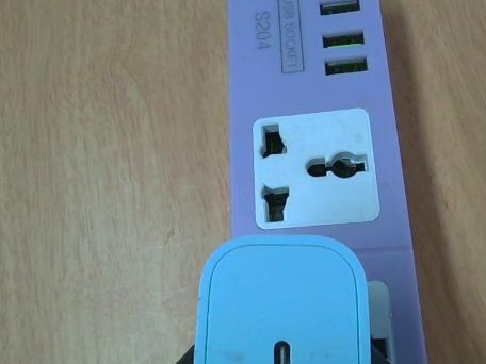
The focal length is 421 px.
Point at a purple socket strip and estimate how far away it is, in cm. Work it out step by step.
Position in the image: (316, 122)
Endpoints: (231, 195), (401, 173)
Size in pixels = √((401 - 231)² + (195 - 173)²) = 171 px
Real size ≈ 4.7 cm
Depth = focal length · real size / size in pixels = 421 · 4.7 / 171 = 11.6 cm
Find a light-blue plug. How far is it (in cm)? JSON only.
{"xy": [281, 325], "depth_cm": 6.6}
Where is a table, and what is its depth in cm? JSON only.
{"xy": [68, 175], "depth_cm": 16.4}
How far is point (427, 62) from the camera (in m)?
0.155
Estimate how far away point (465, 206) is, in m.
0.140
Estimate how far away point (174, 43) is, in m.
0.173
